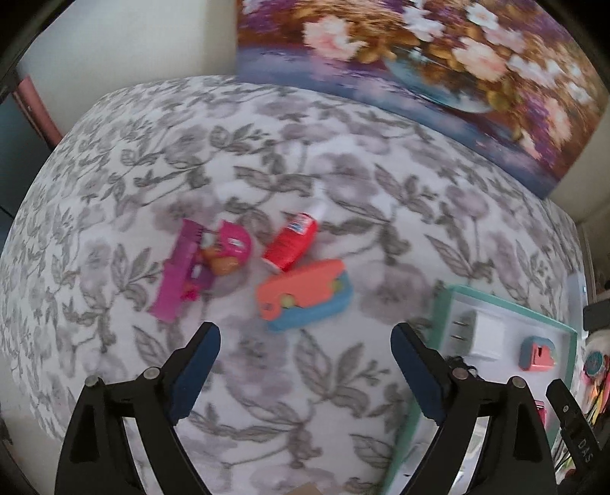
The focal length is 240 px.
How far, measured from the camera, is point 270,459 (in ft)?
0.456

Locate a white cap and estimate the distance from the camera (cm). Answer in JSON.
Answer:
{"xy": [316, 209], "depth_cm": 19.6}

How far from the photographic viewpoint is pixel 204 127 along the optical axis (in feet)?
0.838

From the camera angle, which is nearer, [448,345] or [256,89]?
[448,345]

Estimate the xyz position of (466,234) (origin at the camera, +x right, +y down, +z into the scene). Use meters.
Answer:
(0.178, -0.030, 0.211)

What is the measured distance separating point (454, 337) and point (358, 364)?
9.0cm

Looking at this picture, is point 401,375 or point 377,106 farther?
point 377,106

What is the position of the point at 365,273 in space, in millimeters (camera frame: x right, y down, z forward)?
(52, 10, 194)

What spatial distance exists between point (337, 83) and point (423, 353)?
0.351m

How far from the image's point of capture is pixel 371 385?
0.537ft

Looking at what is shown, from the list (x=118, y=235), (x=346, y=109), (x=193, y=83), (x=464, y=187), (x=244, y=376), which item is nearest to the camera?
(x=244, y=376)

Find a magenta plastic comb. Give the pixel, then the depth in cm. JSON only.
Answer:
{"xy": [181, 267], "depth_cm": 15.8}

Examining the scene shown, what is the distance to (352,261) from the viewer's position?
197 mm

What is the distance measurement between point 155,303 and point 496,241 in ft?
1.168

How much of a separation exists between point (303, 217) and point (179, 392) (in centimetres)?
15.7

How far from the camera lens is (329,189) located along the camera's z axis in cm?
22.0

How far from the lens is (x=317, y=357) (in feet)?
0.560

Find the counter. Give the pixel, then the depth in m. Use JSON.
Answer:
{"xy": [343, 160], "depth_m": 0.236}

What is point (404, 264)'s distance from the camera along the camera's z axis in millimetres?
198

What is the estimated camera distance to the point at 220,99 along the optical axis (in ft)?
0.917
